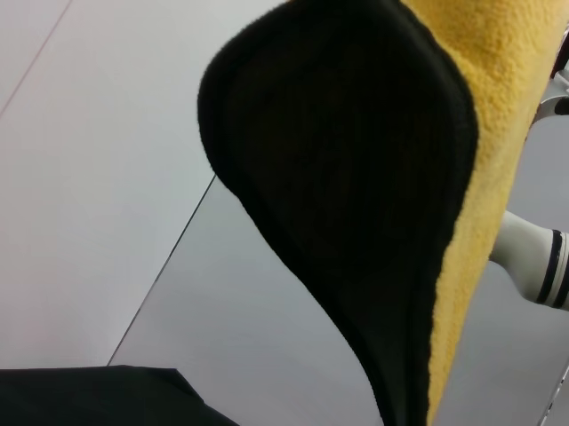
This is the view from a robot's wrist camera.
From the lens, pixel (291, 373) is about 0.785 metres away.
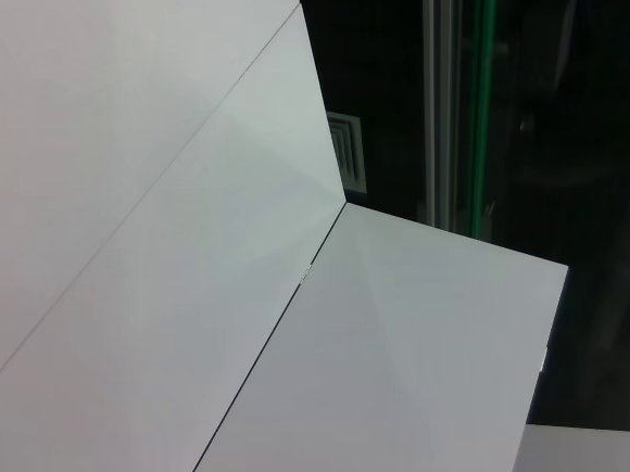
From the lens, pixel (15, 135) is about 0.546 metres away.
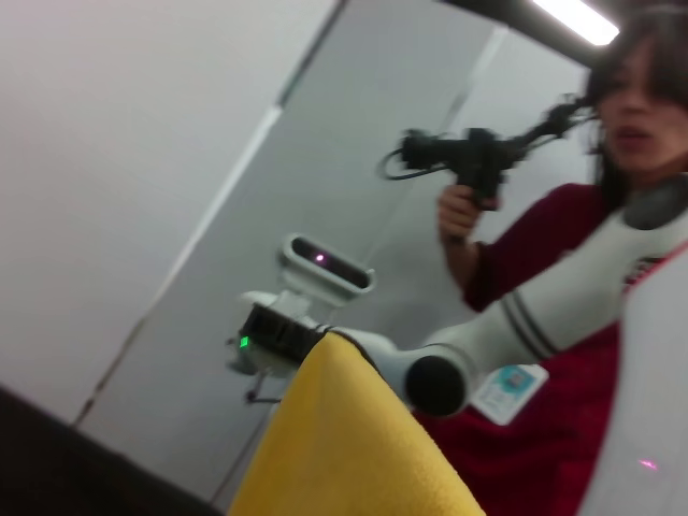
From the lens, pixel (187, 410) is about 1.446 metres away.
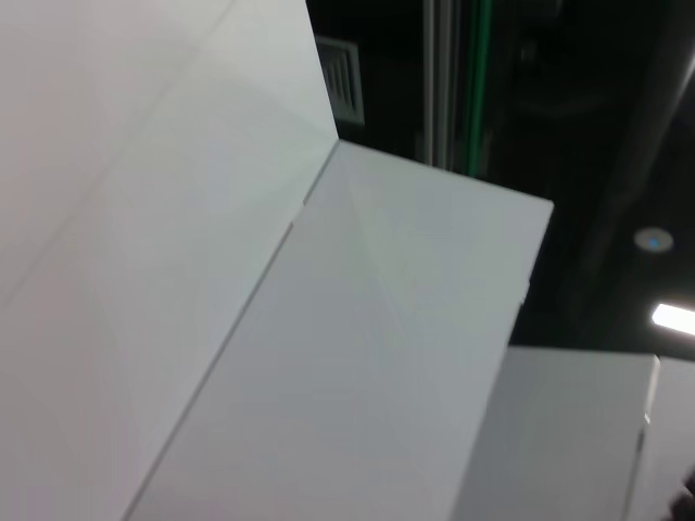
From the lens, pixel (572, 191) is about 3.462 metres away.
